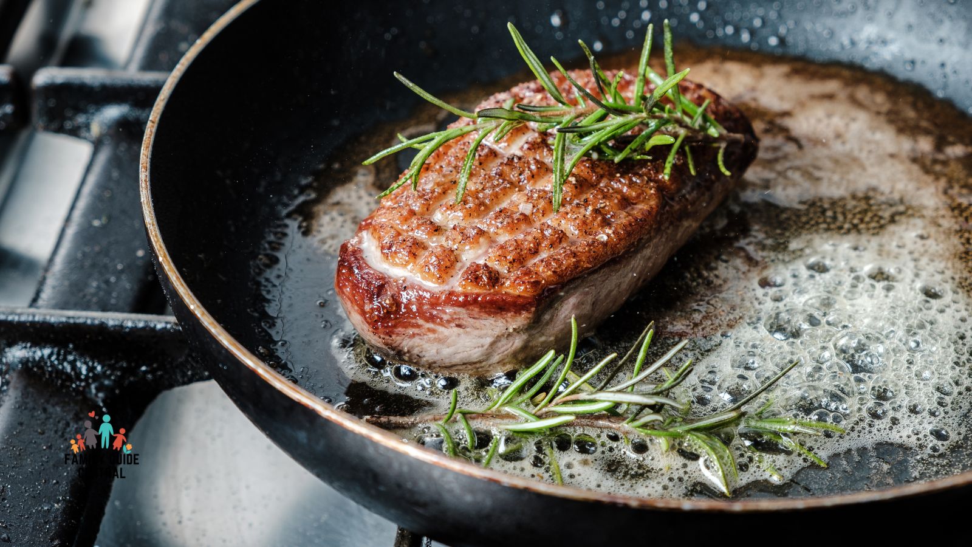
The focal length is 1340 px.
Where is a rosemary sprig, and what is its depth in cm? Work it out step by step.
Location: (620, 411)
Edge pixels: (367, 419), (842, 430)
Size in the image = sqrt((842 - 367)**2 + (430 - 419)**2) = 475 px
Physical size ~ 12.6 cm
Depth = focal length * physical size / size in the image = 1340 * 12.6 / 475 = 35.5 cm
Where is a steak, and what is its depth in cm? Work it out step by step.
Location: (524, 246)
Edge pixels: (349, 316), (757, 141)
Size in the image = sqrt((757 - 349)**2 + (316 - 141)**2) = 444 px
Physical size ~ 12.7 cm
Depth = focal length * physical size / size in the image = 1340 * 12.7 / 444 = 38.3 cm
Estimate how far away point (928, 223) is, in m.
0.443
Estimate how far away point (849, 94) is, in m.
0.493
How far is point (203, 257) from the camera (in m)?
0.403
